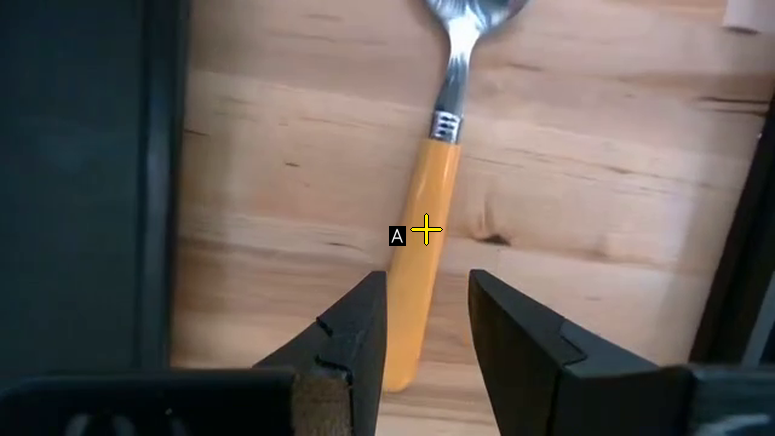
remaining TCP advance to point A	36 mm
